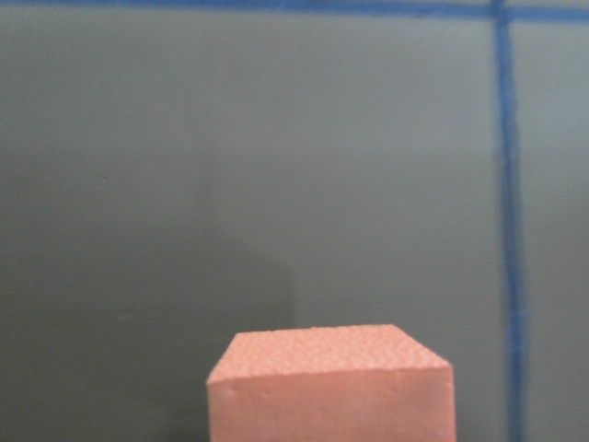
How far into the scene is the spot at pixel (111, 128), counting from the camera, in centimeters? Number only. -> 21.9
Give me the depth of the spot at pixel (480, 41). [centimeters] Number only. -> 24.2
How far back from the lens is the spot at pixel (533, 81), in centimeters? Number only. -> 24.1
